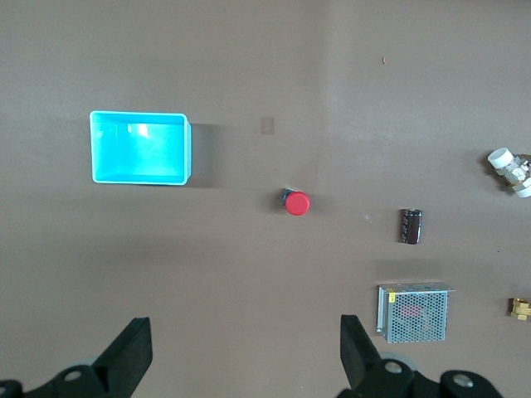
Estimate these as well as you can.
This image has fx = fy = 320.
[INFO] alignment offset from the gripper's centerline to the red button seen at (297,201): right by 5.6 centimeters and up by 3.4 centimeters
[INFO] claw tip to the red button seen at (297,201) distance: 35.4 centimeters
